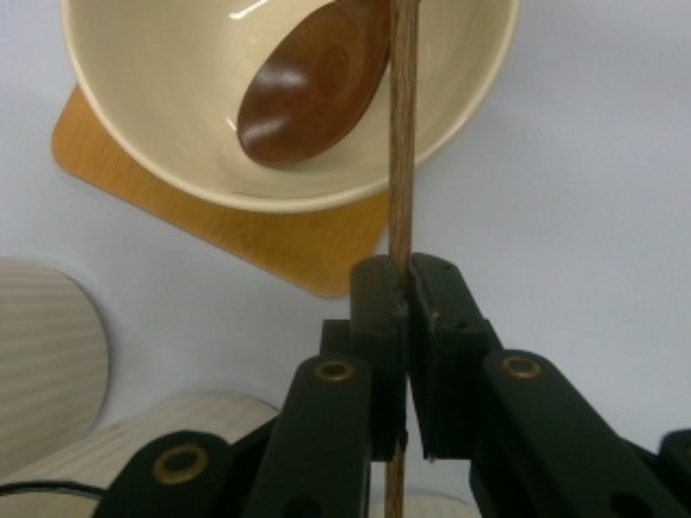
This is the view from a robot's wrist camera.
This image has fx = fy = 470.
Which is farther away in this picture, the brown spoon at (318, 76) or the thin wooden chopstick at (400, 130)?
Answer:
The brown spoon.
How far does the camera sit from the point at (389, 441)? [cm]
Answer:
Around 8.1 centimetres.
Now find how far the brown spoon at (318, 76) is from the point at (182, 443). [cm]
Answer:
Around 12.6 centimetres.
